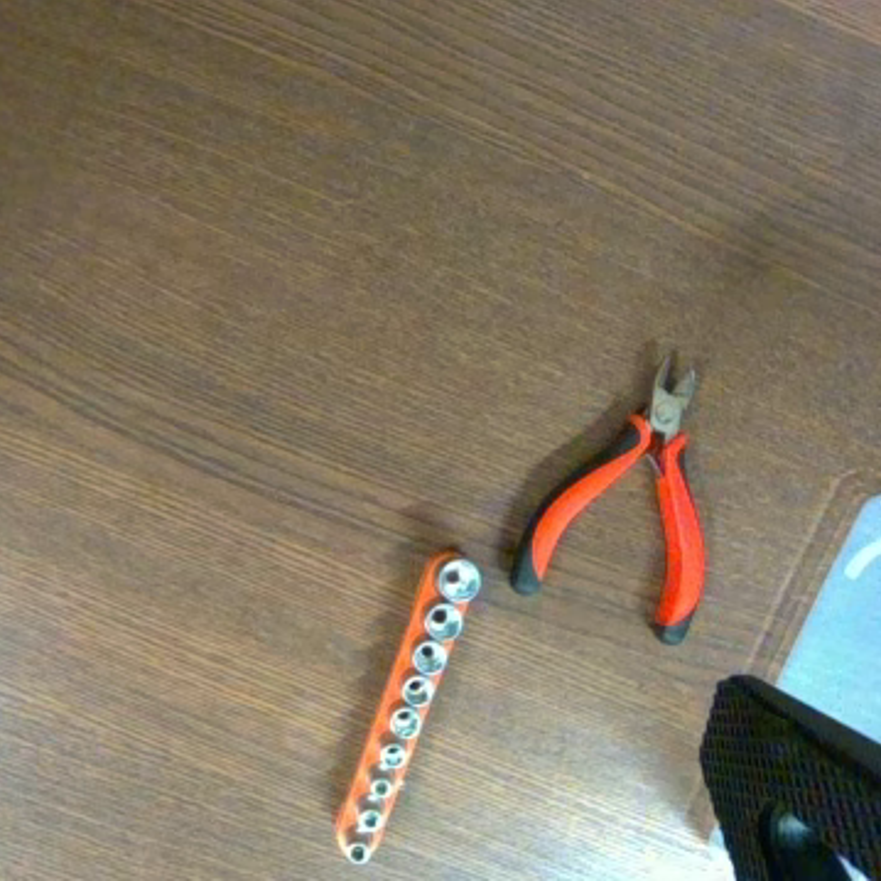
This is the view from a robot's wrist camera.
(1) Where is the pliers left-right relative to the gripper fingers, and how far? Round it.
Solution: 13 cm to the right
